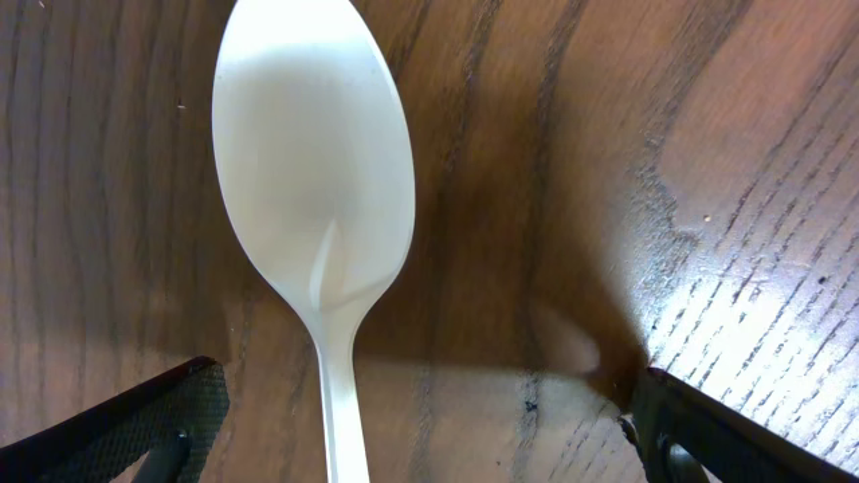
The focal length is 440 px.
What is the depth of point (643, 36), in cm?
7.7
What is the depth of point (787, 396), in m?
0.092
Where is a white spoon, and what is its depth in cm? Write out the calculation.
Pixel: (309, 120)
Opposite edges: (244, 248), (412, 227)
Size in the image = sqrt((412 - 244)^2 + (248 - 227)^2) = 169 px
Physical size ≈ 3.5 cm
Depth = focal length * physical size / size in the image = 440 * 3.5 / 169 = 9.1 cm
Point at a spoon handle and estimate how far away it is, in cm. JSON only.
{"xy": [341, 415], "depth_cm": 10.4}
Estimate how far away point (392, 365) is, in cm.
10.1
